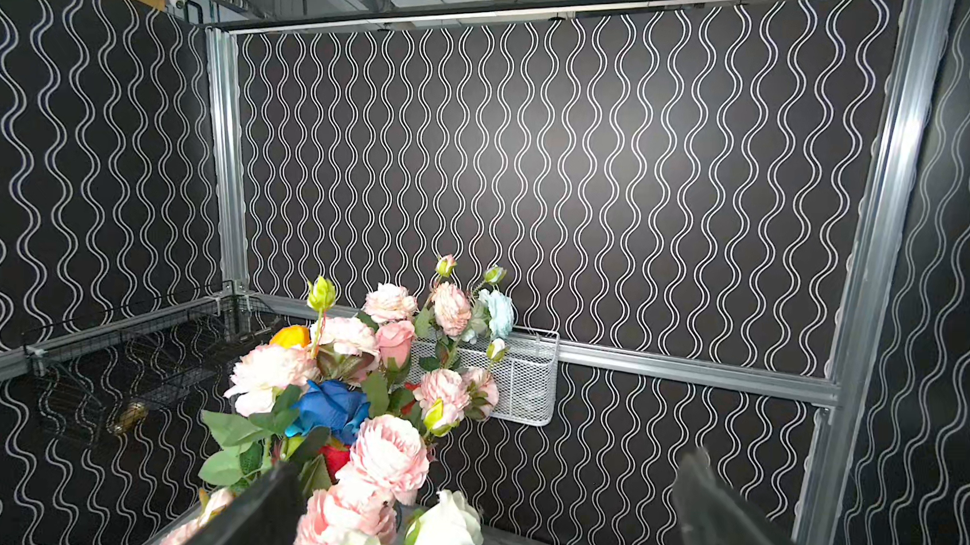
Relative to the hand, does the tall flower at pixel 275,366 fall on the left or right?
For the tall flower at pixel 275,366, it's left.
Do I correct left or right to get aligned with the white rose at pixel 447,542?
I'm going with left.
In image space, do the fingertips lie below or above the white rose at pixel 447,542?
In the photo, the fingertips are above the white rose at pixel 447,542.
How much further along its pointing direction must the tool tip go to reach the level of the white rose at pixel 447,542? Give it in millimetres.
Roughly 98 millimetres ahead of the tips.
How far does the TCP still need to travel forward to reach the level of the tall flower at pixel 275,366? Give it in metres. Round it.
Still 0.20 metres.
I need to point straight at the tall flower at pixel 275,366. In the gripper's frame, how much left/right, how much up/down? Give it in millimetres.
Move the gripper 182 millimetres to the left and 141 millimetres down.
